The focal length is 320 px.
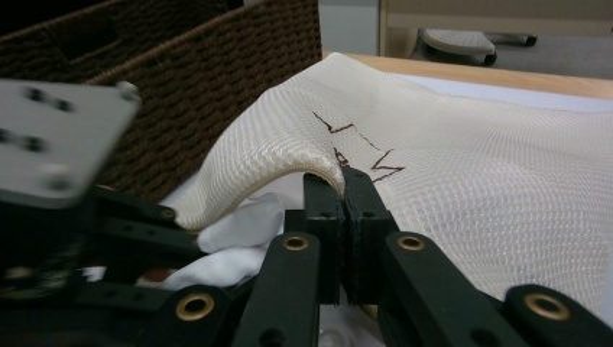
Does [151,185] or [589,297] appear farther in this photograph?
[151,185]

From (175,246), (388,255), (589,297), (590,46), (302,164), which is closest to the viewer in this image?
(388,255)

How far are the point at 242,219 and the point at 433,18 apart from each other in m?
1.45

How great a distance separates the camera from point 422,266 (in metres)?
0.06

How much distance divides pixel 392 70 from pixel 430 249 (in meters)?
0.43

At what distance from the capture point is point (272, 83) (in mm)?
382

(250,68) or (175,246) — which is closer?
(175,246)

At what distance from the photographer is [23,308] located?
10.0cm

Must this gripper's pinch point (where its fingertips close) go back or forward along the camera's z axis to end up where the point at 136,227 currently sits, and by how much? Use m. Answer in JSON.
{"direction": "forward", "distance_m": 0.025}

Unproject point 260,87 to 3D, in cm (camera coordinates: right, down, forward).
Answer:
(-5.2, -10.0, 36.6)

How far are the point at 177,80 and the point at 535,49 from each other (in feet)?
6.53

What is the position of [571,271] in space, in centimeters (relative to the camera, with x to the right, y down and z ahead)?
(14.5, 5.3, 17.0)

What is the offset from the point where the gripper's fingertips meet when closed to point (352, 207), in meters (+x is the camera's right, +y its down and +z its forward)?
(0.004, 0.003, -0.025)

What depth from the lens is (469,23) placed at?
1247 millimetres

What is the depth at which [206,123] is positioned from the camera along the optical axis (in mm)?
311

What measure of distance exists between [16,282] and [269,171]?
0.292 ft

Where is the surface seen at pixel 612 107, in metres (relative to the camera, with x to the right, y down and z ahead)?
(0.309, -0.066, 0.315)

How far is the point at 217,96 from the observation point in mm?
314

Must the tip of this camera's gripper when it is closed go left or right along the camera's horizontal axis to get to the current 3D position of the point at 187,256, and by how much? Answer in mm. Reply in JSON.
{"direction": "left", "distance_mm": 64}

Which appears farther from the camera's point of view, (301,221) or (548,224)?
(548,224)

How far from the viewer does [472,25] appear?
4.077 ft

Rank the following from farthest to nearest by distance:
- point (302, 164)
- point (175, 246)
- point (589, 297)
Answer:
point (589, 297) → point (175, 246) → point (302, 164)

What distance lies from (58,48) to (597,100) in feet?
2.10

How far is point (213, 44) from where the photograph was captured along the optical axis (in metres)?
0.29

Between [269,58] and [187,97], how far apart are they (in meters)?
0.12

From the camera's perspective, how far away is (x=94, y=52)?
0.44 m

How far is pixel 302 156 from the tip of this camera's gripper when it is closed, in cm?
1.6
